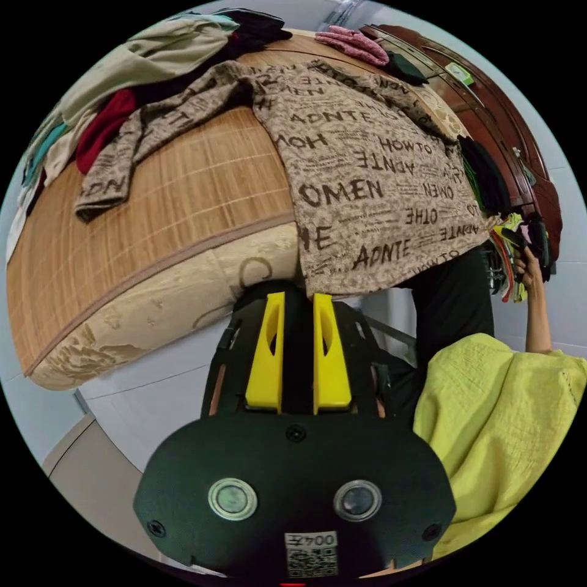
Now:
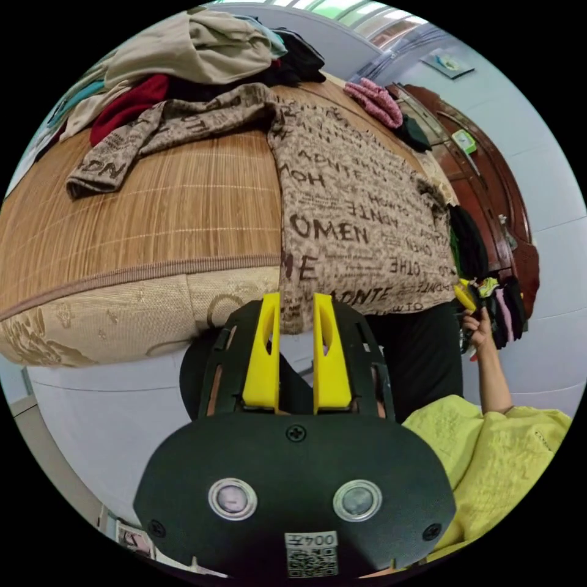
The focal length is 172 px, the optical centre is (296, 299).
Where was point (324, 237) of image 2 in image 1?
[336, 201]
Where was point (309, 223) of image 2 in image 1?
[318, 190]
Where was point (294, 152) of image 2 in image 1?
[286, 119]
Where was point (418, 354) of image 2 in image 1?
[447, 303]
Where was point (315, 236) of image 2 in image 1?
[327, 202]
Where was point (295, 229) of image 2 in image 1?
[305, 200]
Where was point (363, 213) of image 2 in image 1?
[375, 162]
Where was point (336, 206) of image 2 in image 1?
[344, 162]
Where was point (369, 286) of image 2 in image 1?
[392, 240]
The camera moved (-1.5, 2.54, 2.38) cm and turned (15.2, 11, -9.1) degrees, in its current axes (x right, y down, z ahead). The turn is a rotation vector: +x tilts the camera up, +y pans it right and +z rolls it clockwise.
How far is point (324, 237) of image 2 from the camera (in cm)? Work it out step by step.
Match in image 1: (336, 201)
Lens distortion: too large to triangulate
Depth by eye ≈ 28.8 cm
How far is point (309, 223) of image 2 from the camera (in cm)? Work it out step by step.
Match in image 1: (318, 190)
Lens distortion: too large to triangulate
Depth by eye ≈ 27.9 cm
